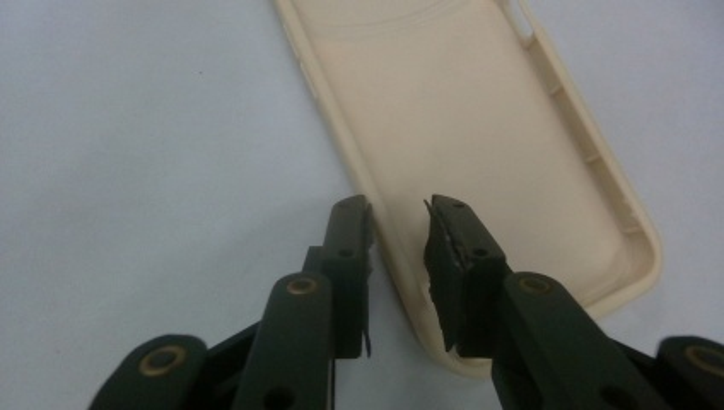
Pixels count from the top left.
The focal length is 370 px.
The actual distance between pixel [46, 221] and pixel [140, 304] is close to 3.5 cm.
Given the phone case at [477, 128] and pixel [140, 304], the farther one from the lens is the phone case at [477, 128].
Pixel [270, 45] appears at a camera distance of 12.2 cm.
